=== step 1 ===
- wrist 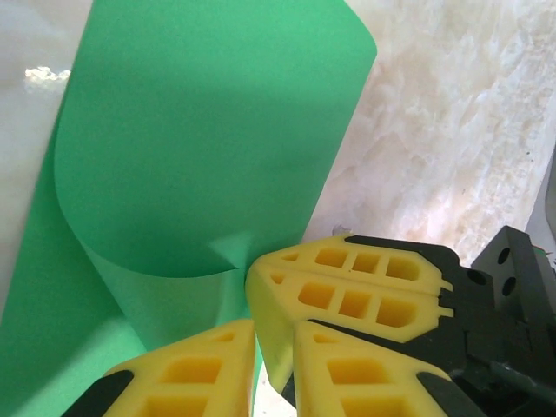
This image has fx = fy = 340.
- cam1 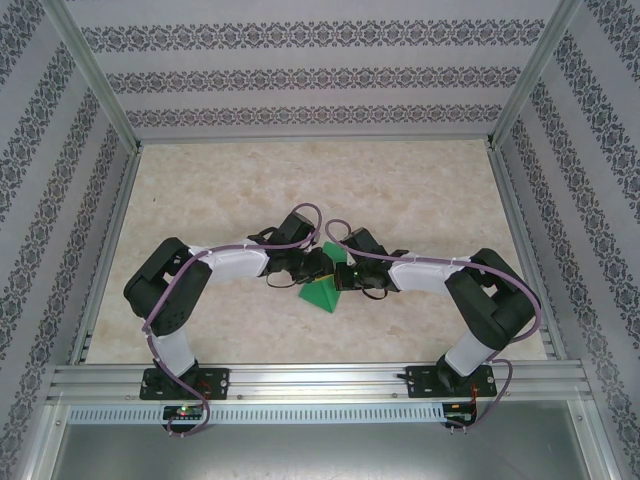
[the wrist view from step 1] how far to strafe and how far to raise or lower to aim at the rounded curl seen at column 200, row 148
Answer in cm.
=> Left 2.2 cm; up 4.5 cm
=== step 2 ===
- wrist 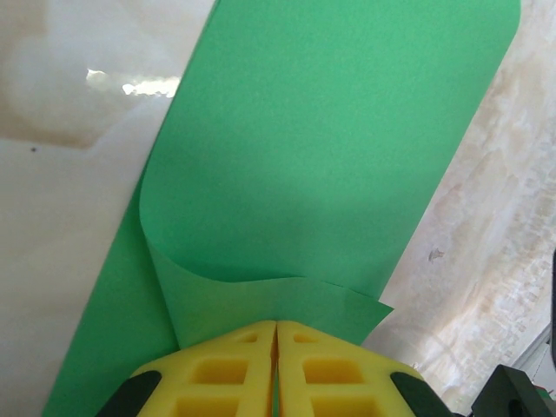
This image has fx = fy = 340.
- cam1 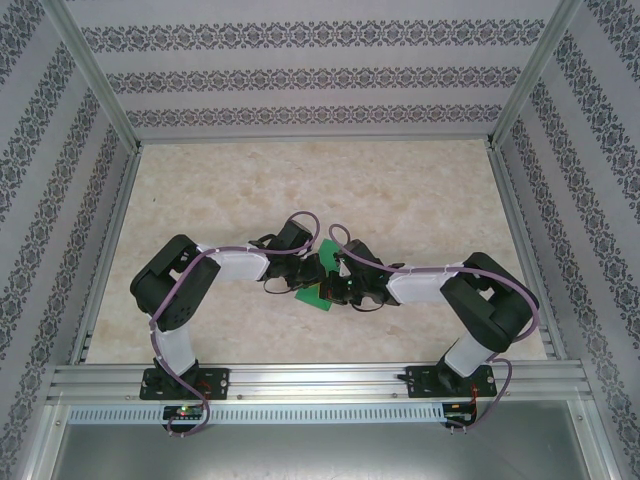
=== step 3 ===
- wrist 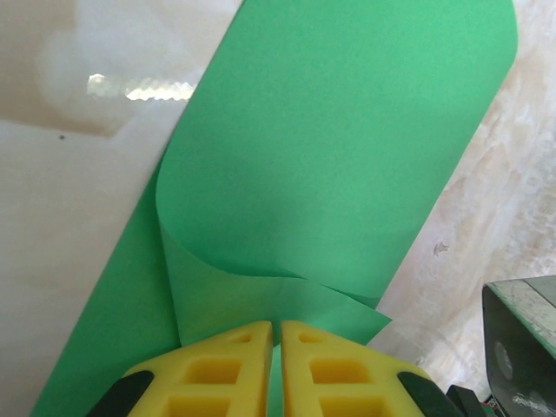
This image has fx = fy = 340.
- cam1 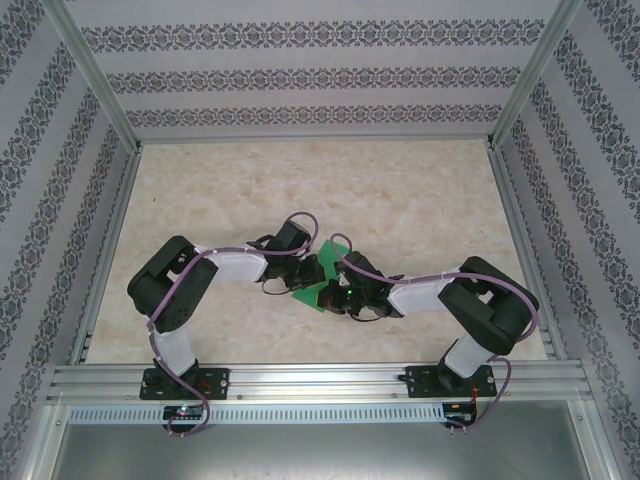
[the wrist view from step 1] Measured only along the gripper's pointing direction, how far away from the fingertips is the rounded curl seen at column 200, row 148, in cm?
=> 2.7 cm
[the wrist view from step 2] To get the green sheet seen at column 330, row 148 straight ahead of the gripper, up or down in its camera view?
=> Up
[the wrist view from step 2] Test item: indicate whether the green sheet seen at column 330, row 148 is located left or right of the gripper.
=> Right
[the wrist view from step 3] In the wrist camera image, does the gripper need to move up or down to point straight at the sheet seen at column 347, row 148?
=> Up
